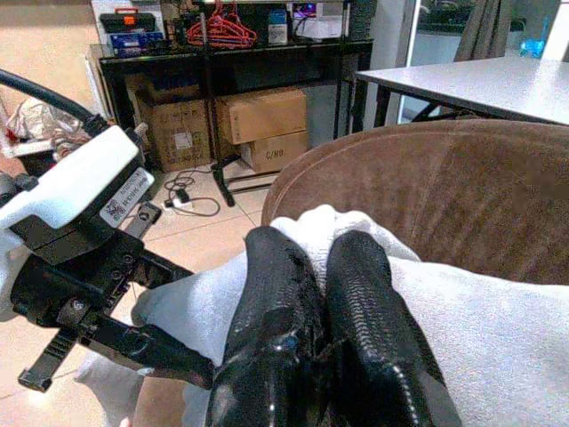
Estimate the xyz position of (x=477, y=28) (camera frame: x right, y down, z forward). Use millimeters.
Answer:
(836, -788, 1548)

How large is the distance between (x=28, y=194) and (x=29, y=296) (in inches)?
2.57

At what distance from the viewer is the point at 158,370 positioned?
15.9 cm

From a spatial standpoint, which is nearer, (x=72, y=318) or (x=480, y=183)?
(x=72, y=318)

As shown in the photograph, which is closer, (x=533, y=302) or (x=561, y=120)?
(x=533, y=302)

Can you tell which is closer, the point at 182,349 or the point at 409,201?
the point at 182,349

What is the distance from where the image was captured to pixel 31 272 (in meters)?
0.15

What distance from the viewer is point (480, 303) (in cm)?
9.3

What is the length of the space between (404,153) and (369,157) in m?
0.06

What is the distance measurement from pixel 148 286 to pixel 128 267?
27 millimetres

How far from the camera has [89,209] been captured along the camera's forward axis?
0.12 metres

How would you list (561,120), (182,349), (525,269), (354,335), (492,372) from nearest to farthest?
(354,335) < (492,372) < (182,349) < (525,269) < (561,120)

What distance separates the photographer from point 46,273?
0.497 feet

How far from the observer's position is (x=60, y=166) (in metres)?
0.12

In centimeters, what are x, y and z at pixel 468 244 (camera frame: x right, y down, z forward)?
(27.3, 5.1, 53.4)

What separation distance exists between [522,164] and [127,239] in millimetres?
537

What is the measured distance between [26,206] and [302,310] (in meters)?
0.10

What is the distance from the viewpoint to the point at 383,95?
966 millimetres

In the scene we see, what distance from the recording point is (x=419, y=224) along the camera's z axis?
1.968ft

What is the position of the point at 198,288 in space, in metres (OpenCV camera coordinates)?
(-0.031, 0.029, 0.131)

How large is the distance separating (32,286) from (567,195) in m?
0.56

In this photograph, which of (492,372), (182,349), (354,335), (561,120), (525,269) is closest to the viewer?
(354,335)

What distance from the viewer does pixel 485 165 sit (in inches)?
21.45
